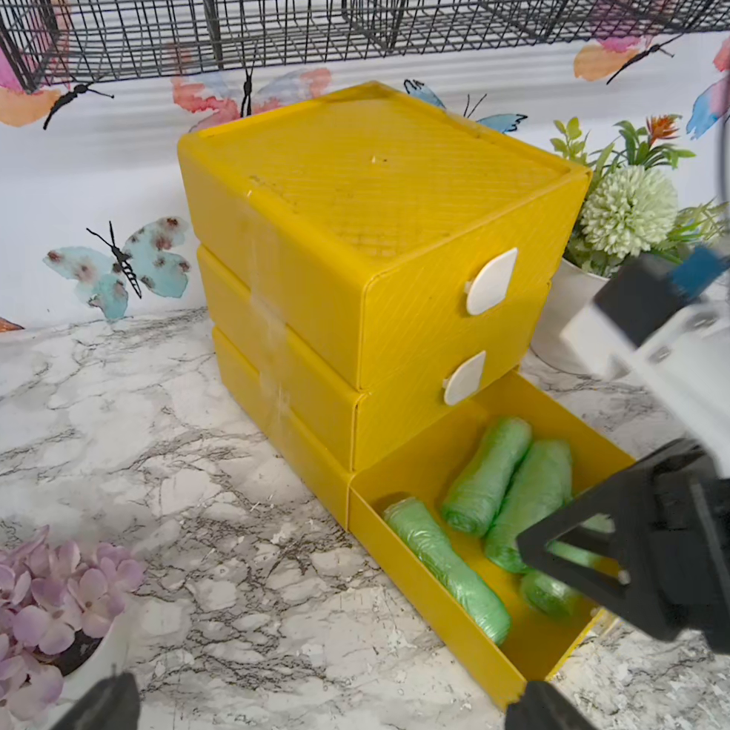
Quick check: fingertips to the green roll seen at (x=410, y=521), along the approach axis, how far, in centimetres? Still 22.1 centimetres.
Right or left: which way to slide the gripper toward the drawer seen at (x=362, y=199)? I'm going with right.
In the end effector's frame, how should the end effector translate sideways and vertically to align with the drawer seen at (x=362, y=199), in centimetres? To center the drawer seen at (x=362, y=199) on the tool axis, the gripper moves 2.6 centimetres to the right and 6.3 centimetres up.
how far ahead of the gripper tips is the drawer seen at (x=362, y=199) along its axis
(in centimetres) About 24.5 centimetres, forward only.
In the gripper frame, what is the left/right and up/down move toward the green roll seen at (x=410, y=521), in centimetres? The sideways and vertical offset from the gripper's axis to the green roll seen at (x=410, y=521) is 6.7 centimetres to the right and 13.3 centimetres down.
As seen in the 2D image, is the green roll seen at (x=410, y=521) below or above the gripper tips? The green roll seen at (x=410, y=521) appears above the gripper tips in the 2D image.
